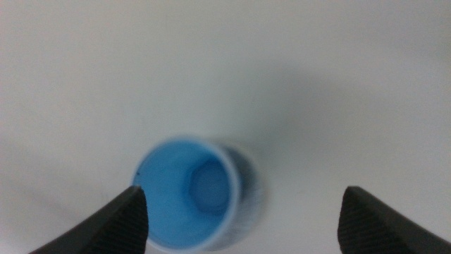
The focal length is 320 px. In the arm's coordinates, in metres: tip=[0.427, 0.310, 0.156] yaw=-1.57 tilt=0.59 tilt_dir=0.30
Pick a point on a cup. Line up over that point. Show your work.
Cup: at (198, 179)
Going straight down, the gripper lands at: (268, 205)
Error right in the image ~ -0.057 m
Error up in the image ~ 0.021 m
Image right, in the arm's axes = (cos(yaw), sin(yaw)) = (cos(-1.57), sin(-1.57)) = (0.001, -1.000)
Image up, in the arm's axes = (-sin(yaw), cos(yaw)) = (1.000, 0.001)
Move = error right * image right + error up * image up = -0.057 * (0.001, -1.000) + 0.021 * (1.000, 0.001) = (0.021, 0.057) m
New position = tip + move = (0.427, 0.310) + (0.021, 0.057) = (0.448, 0.367) m
Length of the move = sqrt(0.021**2 + 0.057**2) = 0.061 m
Already lined up (within 0.02 m)? 0.061 >= 0.02, so no
